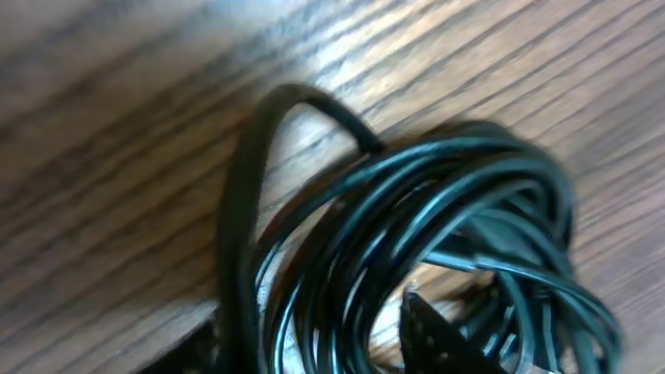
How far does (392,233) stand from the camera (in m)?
0.094

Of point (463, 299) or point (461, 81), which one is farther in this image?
point (463, 299)

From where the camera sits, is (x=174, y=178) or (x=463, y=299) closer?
(x=174, y=178)

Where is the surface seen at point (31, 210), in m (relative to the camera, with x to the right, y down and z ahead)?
(-0.070, 0.005, 0.077)

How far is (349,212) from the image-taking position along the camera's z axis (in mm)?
96

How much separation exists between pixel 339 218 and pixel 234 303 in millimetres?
36

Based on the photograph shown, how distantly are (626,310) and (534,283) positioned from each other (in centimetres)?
10.3

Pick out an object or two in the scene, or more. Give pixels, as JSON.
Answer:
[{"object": "cables", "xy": [417, 208]}]

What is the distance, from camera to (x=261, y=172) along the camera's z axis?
91mm

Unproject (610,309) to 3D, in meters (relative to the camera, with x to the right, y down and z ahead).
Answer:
(0.140, 0.062, 0.169)

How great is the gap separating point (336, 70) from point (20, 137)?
74 millimetres

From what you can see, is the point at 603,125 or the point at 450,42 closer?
the point at 450,42

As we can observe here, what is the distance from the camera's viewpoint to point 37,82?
0.233 feet

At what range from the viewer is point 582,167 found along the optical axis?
5.18 inches

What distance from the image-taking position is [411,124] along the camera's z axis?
10.2 cm

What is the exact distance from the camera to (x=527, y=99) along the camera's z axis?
11.3cm

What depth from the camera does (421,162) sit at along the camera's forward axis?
0.098m

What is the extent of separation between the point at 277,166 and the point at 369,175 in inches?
1.01
